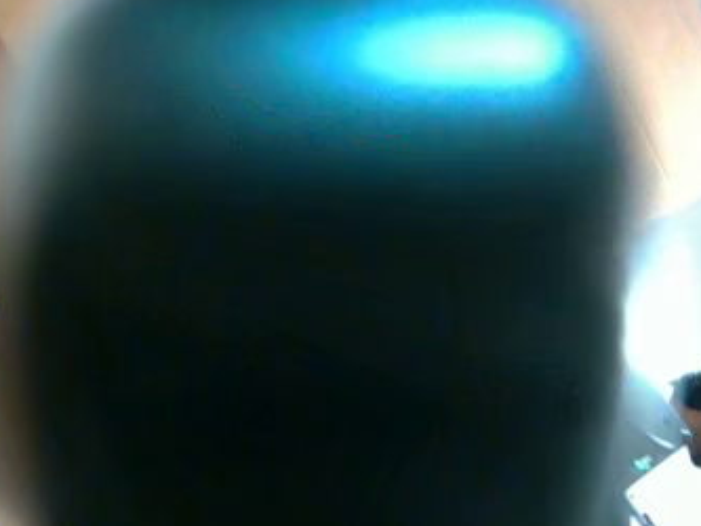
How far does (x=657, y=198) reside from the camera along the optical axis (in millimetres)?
920

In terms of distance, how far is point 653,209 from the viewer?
0.924 m

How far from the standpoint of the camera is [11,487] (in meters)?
0.493

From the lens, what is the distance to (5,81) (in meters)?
0.833

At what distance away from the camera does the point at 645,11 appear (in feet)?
2.842

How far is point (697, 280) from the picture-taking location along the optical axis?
140.44 inches

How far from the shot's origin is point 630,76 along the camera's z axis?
88.5cm
